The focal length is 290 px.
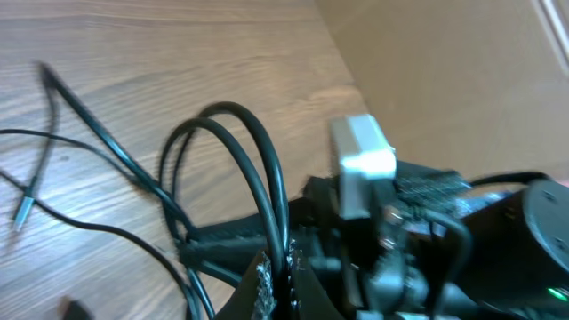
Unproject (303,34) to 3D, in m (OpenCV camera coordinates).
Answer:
(0.049, -0.338, 0.771)

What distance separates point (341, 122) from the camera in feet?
0.49

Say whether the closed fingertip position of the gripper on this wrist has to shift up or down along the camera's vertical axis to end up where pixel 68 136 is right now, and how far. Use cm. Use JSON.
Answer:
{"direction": "up", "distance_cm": 6.3}

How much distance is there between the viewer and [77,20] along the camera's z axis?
403mm

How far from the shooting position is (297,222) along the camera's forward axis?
174mm

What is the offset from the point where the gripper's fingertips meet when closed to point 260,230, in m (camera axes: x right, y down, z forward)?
(-0.013, 0.007, 0.073)

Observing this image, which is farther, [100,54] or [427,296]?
[100,54]

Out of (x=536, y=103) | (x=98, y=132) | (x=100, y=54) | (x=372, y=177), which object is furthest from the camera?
(x=536, y=103)

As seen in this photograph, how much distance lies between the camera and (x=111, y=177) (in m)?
0.37

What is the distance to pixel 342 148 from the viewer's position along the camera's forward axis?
136 mm

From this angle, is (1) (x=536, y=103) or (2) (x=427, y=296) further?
(1) (x=536, y=103)

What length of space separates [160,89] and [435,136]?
2.280 feet

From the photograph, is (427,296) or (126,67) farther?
(126,67)

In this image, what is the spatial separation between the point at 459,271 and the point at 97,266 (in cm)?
36.6

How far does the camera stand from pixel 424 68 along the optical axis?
2.449 ft

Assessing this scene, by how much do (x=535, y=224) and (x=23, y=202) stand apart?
17.19 inches

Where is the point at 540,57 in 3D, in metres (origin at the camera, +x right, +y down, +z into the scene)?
(0.541, -0.218, 0.606)

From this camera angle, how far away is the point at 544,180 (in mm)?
153

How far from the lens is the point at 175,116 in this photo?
45.7 cm

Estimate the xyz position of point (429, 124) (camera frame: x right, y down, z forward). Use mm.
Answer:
(394, -100, 785)

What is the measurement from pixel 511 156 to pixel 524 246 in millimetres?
715

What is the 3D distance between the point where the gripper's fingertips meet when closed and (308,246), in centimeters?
6.7

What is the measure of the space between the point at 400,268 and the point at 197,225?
326mm

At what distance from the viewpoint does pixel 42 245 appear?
0.31 metres

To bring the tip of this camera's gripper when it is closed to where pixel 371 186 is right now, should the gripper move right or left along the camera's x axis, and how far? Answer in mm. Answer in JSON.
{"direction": "right", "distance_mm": 40}

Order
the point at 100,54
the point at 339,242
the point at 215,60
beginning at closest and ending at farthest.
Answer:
the point at 339,242, the point at 100,54, the point at 215,60

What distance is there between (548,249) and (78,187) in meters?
0.43
